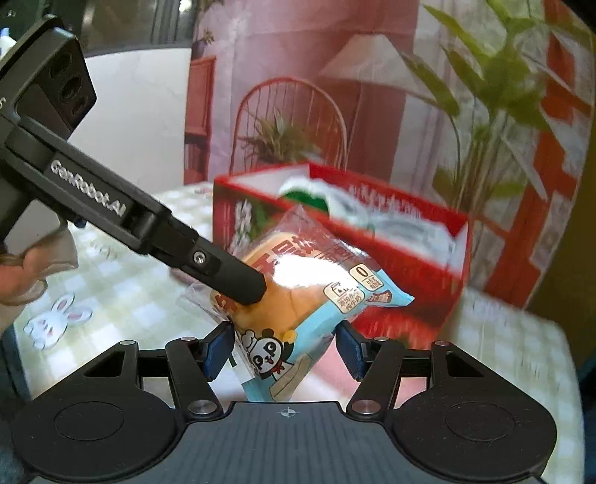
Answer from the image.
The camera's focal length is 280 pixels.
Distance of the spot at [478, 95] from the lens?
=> ~37.9 cm
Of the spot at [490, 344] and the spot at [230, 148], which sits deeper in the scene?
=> the spot at [230, 148]
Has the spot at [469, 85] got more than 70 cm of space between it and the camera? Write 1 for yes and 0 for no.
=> 0
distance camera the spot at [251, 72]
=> ~71.5 cm
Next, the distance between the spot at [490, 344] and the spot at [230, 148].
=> ~91.0 cm
